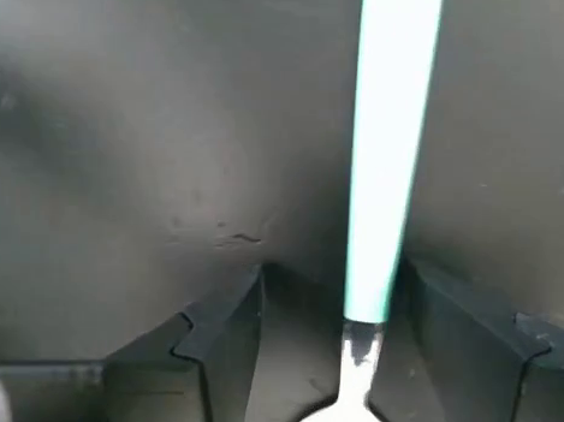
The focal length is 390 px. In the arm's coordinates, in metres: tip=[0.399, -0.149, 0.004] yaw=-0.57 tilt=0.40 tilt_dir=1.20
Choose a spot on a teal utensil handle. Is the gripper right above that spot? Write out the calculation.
Teal utensil handle: pixel (399, 16)
Spot straight below the gripper: (338, 280)
Error right in the image ≈ 0.016 m
Error up in the image ≈ 0.068 m
Image right, in the arm's axes = (cos(yaw), sin(yaw)) = (cos(-0.57), sin(-0.57)) = (0.842, -0.540)
Image up, in the arm's axes = (-sin(yaw), cos(yaw)) = (0.540, 0.842)
Move = error right × image right + error up × image up = 0.016 × (0.842, -0.540) + 0.068 × (0.540, 0.842) = (0.050, 0.049) m
New position = tip + move = (0.399, -0.149) + (0.050, 0.049) = (0.449, -0.100) m
Length of the move = √(0.050² + 0.049²) = 0.070 m
Lined up (within 0.02 m)? 0.070 ≥ 0.02, so no
